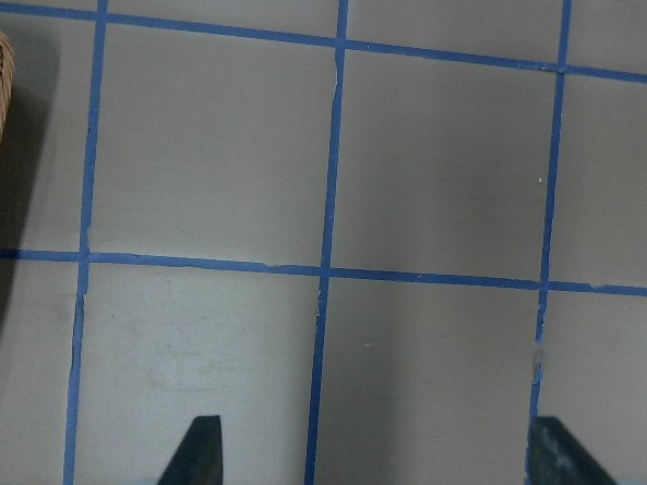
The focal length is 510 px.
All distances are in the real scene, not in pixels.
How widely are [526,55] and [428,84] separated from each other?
0.375 feet

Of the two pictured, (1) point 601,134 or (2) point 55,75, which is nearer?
(2) point 55,75

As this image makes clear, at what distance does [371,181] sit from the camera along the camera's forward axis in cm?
52.8

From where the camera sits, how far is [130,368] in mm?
506

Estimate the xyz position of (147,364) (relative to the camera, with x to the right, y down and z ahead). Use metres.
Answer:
(-0.175, 0.122, 0.508)

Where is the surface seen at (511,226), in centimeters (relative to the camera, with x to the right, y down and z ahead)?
(20.2, -1.8, 54.1)

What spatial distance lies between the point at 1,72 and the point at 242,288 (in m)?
0.281

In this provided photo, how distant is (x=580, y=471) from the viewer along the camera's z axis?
0.113 m

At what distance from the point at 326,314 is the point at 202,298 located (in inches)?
5.02

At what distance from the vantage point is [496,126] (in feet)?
1.771

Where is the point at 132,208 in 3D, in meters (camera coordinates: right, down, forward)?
(-0.189, -0.034, 0.506)

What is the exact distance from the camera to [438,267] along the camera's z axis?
1.752ft

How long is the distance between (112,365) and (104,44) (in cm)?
31.8

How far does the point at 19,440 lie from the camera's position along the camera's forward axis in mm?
496

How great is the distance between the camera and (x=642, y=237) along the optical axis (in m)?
0.556

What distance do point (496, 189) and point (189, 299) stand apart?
342mm

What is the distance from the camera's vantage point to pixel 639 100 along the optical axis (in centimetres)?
55.5

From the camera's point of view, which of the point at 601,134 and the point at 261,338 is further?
the point at 601,134

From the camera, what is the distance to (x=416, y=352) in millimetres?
532

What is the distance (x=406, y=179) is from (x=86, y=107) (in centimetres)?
32.8

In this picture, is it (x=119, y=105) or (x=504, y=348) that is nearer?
(x=119, y=105)
